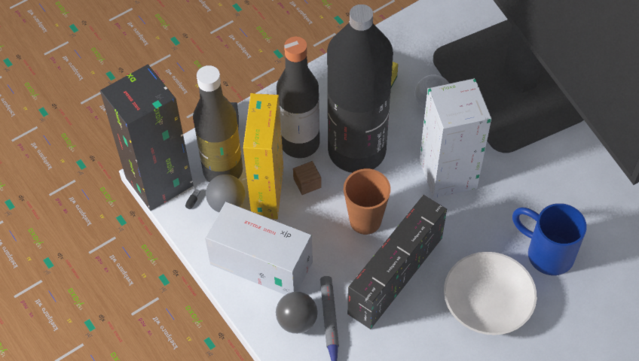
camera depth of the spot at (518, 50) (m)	1.69
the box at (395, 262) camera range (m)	1.50
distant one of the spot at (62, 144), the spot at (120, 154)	spot at (62, 144)
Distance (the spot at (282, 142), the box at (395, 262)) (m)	0.29
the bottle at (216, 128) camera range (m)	1.55
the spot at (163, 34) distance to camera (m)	2.75
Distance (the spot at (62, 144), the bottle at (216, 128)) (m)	1.12
